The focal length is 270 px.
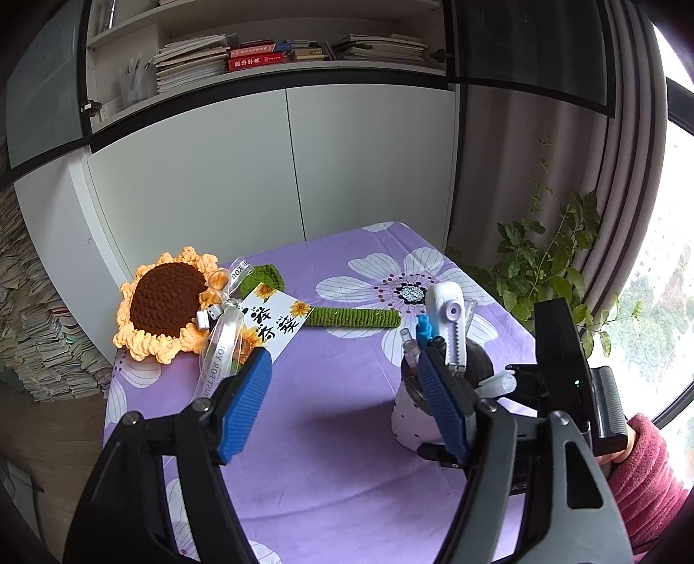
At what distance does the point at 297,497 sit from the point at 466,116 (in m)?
1.01

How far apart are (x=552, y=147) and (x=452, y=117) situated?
1.091ft

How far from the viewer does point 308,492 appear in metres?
0.18

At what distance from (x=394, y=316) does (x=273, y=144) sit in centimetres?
49.0

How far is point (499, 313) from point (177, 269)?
0.46 m

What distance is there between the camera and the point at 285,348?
31.3 cm

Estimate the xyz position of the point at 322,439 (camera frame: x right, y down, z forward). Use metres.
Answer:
(-0.025, 0.149, 0.223)

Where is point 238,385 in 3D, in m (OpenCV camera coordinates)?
(-0.041, 0.038, 0.089)

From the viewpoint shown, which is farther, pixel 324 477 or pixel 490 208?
pixel 490 208

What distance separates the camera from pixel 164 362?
25.1 centimetres

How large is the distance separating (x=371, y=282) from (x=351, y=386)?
177 millimetres

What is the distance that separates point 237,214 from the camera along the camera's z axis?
24.12 inches

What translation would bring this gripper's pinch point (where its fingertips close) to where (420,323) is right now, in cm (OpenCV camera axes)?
(4.3, -1.1, 2.4)

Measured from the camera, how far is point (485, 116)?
63.6 centimetres

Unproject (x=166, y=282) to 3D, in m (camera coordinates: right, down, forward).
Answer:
(-0.243, -0.001, 0.296)

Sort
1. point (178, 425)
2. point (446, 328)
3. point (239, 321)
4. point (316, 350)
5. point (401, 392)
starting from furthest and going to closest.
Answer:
point (316, 350), point (239, 321), point (401, 392), point (446, 328), point (178, 425)

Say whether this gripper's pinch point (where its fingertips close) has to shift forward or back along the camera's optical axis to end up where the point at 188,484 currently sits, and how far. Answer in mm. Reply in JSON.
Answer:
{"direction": "back", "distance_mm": 88}

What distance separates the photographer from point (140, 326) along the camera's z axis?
0.897ft

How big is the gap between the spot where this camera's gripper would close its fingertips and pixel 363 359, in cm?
17.6

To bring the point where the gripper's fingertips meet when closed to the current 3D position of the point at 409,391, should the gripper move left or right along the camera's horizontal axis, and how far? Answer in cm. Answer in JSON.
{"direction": "right", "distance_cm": 4.0}

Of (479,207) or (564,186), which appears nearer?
(564,186)

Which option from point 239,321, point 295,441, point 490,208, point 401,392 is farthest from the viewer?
point 490,208

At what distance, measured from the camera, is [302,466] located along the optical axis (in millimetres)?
201

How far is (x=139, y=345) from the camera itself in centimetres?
25.6

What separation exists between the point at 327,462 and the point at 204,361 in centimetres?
16.2

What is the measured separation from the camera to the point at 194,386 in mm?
266

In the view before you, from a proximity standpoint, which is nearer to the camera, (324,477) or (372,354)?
(324,477)
